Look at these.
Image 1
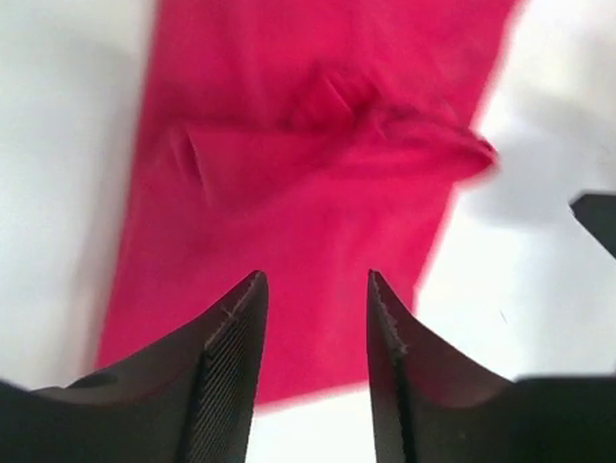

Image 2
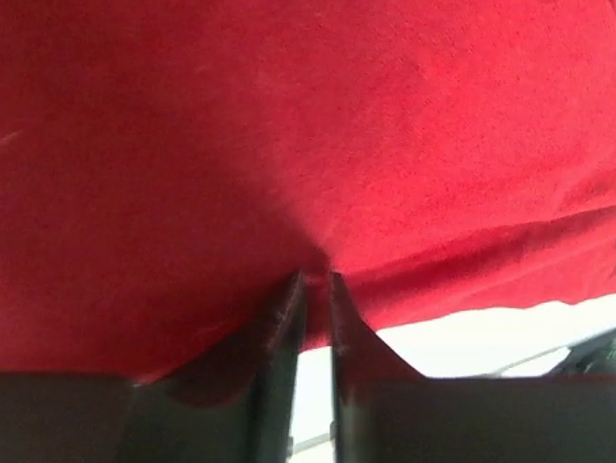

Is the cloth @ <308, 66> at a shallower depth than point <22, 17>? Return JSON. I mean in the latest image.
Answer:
{"answer": false}
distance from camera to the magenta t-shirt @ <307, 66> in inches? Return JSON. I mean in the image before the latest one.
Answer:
{"answer_in": 9.8}
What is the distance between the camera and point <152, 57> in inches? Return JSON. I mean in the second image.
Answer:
{"answer_in": 3.8}
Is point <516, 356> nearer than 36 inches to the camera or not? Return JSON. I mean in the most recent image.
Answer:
{"answer": true}
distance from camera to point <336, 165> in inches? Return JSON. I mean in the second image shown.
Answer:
{"answer_in": 5.2}
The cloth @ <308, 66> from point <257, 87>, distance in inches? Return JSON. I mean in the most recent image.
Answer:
{"answer_in": 0.5}
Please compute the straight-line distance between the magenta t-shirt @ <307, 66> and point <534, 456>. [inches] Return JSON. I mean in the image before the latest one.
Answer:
{"answer_in": 9.3}
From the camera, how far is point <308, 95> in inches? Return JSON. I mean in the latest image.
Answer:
{"answer_in": 4.6}
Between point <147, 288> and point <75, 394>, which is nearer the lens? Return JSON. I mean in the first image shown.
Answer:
{"answer": "point <75, 394>"}
